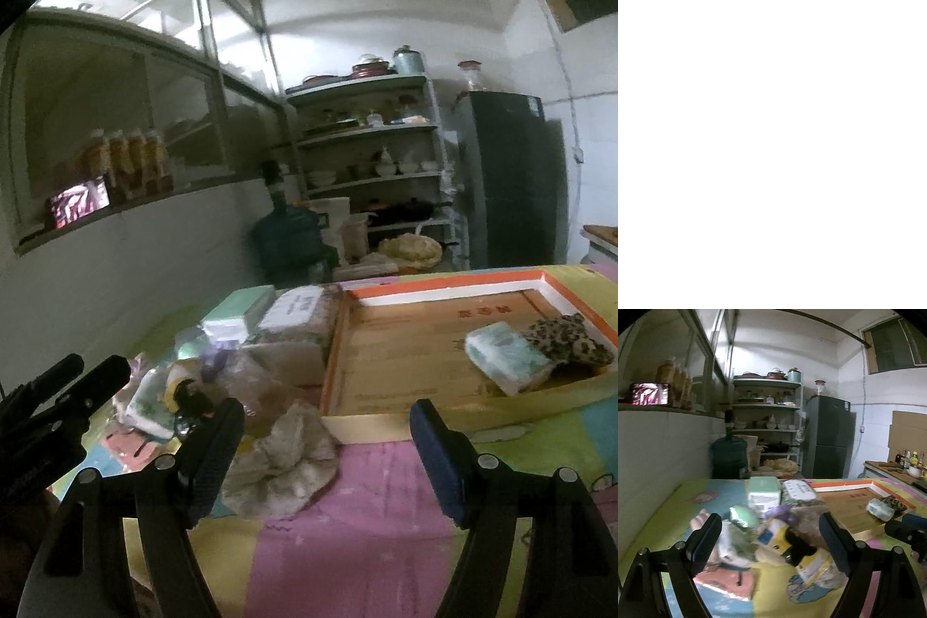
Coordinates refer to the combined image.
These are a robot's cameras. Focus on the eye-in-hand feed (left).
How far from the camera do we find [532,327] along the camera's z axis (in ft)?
0.748

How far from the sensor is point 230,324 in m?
0.326

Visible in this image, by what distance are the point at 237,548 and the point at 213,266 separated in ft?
2.581

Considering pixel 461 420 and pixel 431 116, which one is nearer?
pixel 461 420

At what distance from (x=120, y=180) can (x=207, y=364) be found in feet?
1.632

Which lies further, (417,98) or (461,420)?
(417,98)

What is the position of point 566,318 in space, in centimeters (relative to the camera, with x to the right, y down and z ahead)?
(26.4, 0.5, 21.3)

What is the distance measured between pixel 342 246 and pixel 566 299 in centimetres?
120.6

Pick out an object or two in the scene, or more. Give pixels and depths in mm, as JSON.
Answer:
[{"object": "crumpled beige cloth", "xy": [284, 466], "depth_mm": 181}, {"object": "pale blue folded pack", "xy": [507, 357], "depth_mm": 198}, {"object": "wooden tray", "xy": [412, 352], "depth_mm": 287}]

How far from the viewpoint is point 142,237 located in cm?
56.1

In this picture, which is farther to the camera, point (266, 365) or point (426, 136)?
point (426, 136)

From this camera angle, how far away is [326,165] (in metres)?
1.992

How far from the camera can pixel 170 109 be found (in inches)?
29.67

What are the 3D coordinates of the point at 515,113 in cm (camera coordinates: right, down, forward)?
(122.8, -124.2, 115.5)

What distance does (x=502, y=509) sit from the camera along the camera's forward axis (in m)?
0.047

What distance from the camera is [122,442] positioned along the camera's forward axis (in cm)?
24.0

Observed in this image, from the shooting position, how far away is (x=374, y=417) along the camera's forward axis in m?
0.186

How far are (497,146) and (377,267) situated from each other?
1274 millimetres
